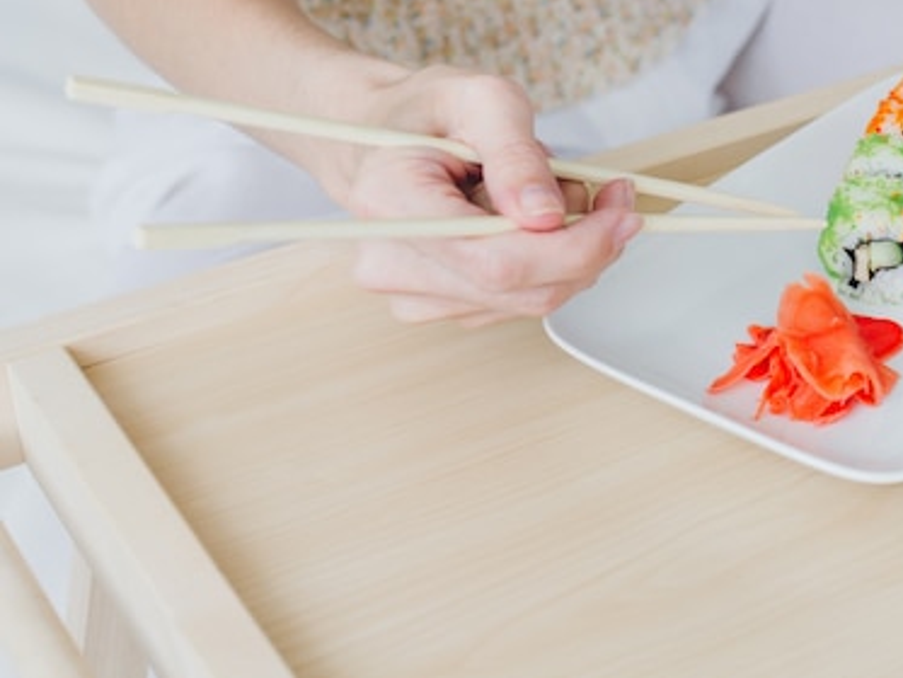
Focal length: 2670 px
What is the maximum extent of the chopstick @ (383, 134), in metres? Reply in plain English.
Measured end to end, the chopstick @ (383, 134) is approximately 0.192 meters.
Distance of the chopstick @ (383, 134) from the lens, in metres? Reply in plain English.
Seen from the camera, the chopstick @ (383, 134) lies at a depth of 0.746 meters.
